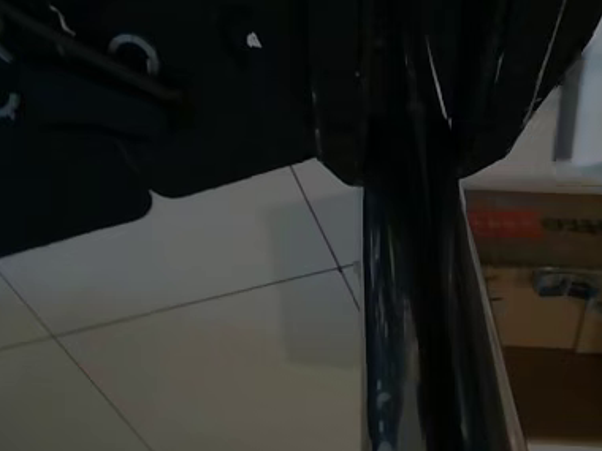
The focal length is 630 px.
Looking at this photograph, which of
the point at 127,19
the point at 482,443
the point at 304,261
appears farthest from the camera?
the point at 304,261

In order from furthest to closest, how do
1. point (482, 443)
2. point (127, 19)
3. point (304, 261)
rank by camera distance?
point (304, 261) → point (127, 19) → point (482, 443)

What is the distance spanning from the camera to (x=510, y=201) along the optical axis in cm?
69.8

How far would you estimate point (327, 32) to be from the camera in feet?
0.220

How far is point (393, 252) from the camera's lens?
8.1 centimetres

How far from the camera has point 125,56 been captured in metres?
0.720

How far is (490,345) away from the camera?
0.242 ft

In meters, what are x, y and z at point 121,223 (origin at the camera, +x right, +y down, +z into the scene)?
(-0.239, -0.002, 0.864)

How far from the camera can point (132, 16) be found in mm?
700

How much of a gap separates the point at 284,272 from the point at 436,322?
0.797 metres

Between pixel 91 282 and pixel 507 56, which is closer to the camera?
pixel 507 56

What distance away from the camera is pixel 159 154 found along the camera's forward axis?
2.598ft

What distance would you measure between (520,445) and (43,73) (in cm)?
75.1

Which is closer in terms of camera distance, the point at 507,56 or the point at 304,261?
the point at 507,56

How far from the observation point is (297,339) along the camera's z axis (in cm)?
93.2

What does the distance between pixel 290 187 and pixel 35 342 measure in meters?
0.528

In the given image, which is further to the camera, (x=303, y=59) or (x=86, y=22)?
(x=86, y=22)

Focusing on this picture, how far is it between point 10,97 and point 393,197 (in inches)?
31.01

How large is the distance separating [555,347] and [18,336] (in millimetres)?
820

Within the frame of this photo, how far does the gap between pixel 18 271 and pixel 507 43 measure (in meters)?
0.979

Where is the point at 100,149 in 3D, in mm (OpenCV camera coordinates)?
(-246, -94, 800)

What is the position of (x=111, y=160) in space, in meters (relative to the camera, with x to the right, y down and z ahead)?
(-0.234, -0.081, 0.807)

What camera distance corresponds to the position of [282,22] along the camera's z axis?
6.8cm
